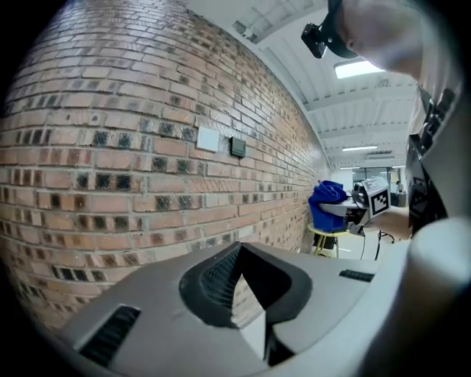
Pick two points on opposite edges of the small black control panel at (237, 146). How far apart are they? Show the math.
Actual span ≈ 9.2 cm
Edge pixels: (237, 138), (237, 157)
Span in pixels = 157 − 138 = 19 px
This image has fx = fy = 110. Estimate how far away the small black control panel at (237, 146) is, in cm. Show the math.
Depth = focal length × actual span / span in pixels = 110 × 9.2 / 19 = 53.3 cm
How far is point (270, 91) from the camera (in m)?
0.779
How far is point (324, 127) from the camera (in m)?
2.571
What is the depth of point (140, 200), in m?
0.274
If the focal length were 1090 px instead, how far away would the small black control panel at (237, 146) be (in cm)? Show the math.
Depth = focal length × actual span / span in pixels = 1090 × 9.2 / 19 = 527.8 cm
